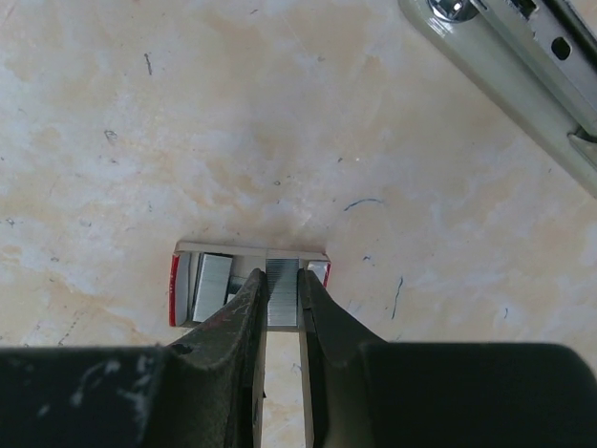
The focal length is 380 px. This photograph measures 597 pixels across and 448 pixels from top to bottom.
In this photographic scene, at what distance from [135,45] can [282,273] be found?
0.101 meters

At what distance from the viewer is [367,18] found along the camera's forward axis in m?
0.144

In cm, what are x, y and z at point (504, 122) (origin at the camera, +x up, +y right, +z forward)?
(4.5, 9.2, 16.7)

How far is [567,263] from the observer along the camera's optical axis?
0.652 feet

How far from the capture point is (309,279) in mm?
127

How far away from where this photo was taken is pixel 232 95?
0.479ft

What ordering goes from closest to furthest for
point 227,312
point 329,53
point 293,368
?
1. point 227,312
2. point 329,53
3. point 293,368

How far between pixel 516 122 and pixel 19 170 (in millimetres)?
209

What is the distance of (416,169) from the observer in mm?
168

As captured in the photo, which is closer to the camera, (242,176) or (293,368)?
(242,176)

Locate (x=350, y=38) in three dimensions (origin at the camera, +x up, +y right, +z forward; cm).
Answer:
(7.2, 2.0, 14.6)

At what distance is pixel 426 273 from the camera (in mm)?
187

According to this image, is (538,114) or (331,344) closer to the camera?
(331,344)

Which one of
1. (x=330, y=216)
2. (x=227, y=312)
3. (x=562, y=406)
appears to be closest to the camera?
(x=562, y=406)

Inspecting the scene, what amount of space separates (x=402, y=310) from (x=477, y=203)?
0.065m

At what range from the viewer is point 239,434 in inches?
2.63

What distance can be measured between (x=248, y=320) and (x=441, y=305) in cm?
13.7

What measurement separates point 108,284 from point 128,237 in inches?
0.97

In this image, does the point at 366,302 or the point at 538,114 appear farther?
the point at 366,302

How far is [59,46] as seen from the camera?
13.2cm

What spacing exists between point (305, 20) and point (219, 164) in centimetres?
6.5

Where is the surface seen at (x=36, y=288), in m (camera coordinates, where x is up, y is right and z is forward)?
(-0.028, -0.114, 0.160)

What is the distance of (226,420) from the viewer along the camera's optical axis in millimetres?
57
